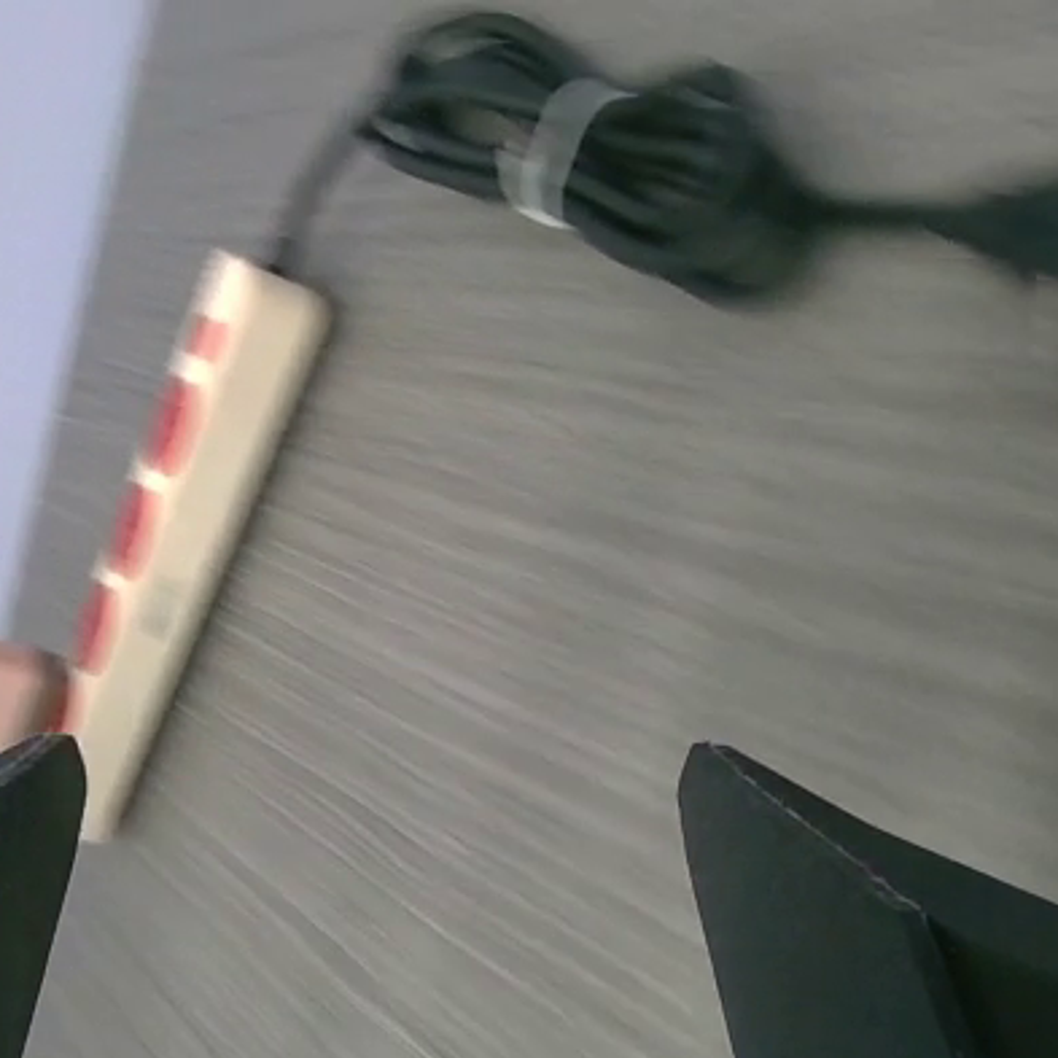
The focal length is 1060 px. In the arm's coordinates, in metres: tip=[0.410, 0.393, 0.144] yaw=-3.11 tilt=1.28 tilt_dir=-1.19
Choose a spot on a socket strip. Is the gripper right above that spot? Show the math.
Socket strip: pixel (243, 356)
Where the gripper would land: (814, 823)
Offset right in the image ≈ -0.173 m
Offset up in the image ≈ 0.169 m
Image right, in the arm's axes = (cos(yaw), sin(yaw)) = (cos(-3.11), sin(-3.11)) = (-1.000, -0.032)
Image up, in the arm's axes = (-sin(yaw), cos(yaw)) = (0.032, -1.000)
Move = offset right × image right + offset up × image up = -0.173 × (-1.000, -0.032) + 0.169 × (0.032, -1.000) = (0.178, -0.163) m
New position = tip + move = (0.410, 0.393) + (0.178, -0.163) = (0.588, 0.230) m
Length of the move = √(0.178² + (-0.163)²) = 0.241 m
Lined up (within 0.02 m)? 0.241 ≥ 0.02, so no
